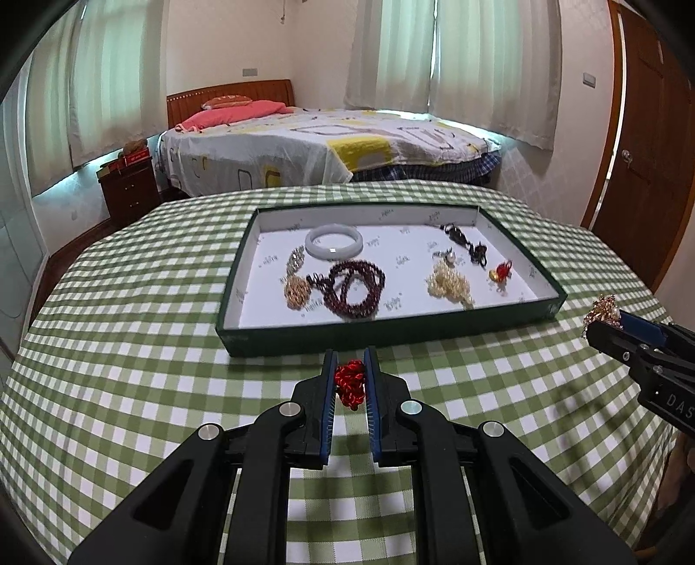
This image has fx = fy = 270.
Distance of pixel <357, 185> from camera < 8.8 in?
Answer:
No.
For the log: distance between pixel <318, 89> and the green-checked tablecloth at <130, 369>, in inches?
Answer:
~109.8 in.
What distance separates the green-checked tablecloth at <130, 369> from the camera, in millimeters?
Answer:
~170 mm.
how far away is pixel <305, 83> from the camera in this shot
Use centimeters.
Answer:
~210.8 cm.
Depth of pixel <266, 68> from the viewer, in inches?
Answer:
~76.4 in.
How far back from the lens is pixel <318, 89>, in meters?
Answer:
~2.063 m.
